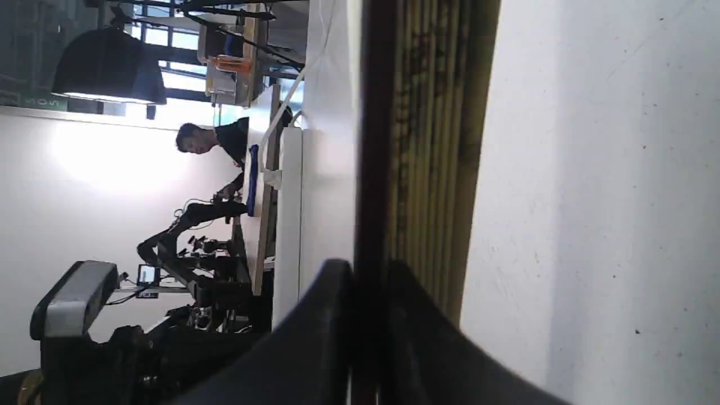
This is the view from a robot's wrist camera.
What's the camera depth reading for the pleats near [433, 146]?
0.114 meters
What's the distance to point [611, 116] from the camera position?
0.188 meters
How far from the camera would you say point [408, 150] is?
0.111 meters
